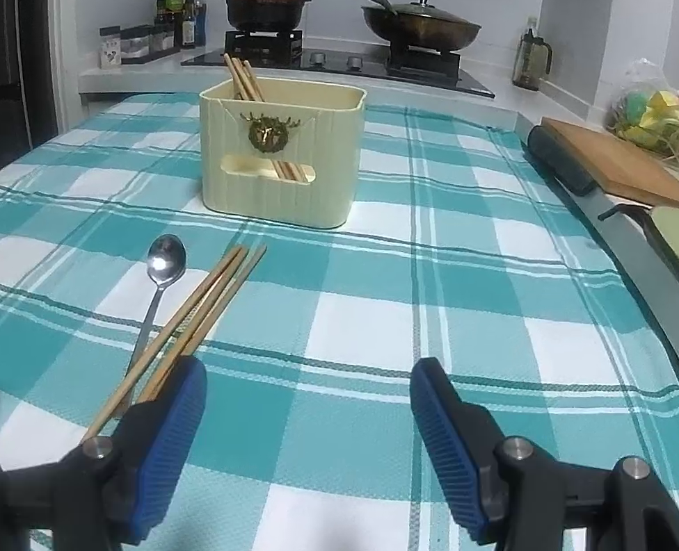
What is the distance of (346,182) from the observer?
16.41 inches

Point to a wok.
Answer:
[421,26]

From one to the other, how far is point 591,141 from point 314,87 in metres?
0.478

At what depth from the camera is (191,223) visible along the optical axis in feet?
1.356

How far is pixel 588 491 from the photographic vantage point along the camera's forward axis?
6.9 cm

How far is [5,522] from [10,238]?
425 mm

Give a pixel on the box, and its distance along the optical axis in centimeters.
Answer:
[282, 151], 38.8 centimeters

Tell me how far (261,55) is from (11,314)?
91.8 cm

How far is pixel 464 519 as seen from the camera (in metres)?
0.073

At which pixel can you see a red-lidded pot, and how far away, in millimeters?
(265, 5), 919 millimeters

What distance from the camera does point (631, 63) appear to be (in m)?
0.754

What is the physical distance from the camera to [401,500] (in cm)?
20.8

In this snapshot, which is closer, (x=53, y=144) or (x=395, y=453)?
(x=395, y=453)

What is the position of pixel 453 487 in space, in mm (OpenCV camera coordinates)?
(25, 46, 83)

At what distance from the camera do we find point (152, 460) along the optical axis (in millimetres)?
75

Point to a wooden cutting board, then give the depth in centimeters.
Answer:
(627, 165), 52.3 centimeters

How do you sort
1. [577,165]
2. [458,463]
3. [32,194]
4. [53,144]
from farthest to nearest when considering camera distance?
[53,144] > [577,165] > [32,194] > [458,463]

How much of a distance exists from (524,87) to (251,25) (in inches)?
32.48

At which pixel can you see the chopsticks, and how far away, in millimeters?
(195, 333), 292 millimeters

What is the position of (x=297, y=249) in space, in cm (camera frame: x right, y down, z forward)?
(-3.9, -2.4, 39.5)

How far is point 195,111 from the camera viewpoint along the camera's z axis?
0.738m

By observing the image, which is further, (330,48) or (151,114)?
(330,48)
